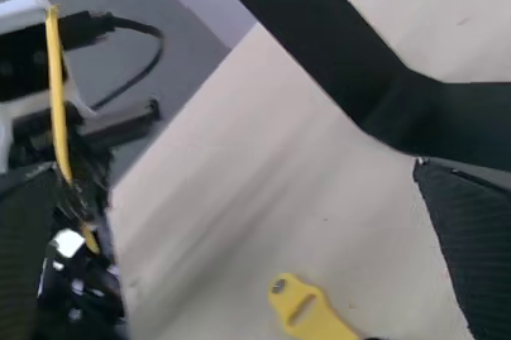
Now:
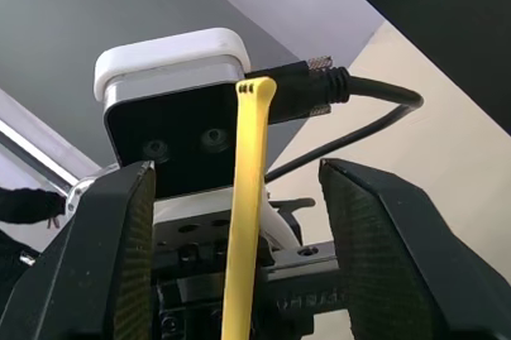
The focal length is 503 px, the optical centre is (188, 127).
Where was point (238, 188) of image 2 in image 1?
moved
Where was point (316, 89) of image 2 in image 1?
moved
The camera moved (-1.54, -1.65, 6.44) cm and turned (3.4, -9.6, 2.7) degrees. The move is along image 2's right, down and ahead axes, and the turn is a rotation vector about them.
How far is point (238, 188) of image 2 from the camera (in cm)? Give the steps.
Same point in image 1: it moved, so can't triangulate
Depth ≈ 10.1 cm
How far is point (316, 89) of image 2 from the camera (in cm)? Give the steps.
Same point in image 1: it moved, so can't triangulate
Depth ≈ 15.1 cm
